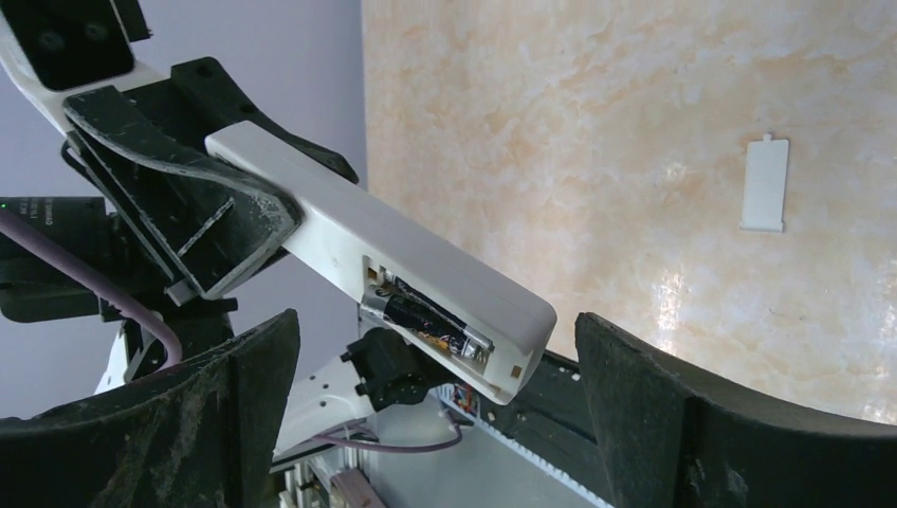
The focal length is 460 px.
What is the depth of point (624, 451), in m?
0.107
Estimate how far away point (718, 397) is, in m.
0.081
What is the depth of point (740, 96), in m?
0.313
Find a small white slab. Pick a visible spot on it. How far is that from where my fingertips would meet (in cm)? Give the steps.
Where the fingertips would meet: at (436, 320), depth ≈ 14.9 cm
Small white slab: at (767, 152), depth ≈ 30.4 cm
Forward = object depth − fingertip depth = 30.4 − 14.9 = 15.5 cm
Right of the fingertips ≈ 21.8 cm
Down from the fingertips ≈ -9.0 cm
Total distance = √(forward² + right² + down²) = √(15.5² + 21.8² + (-9.0)²) = 28.2 cm
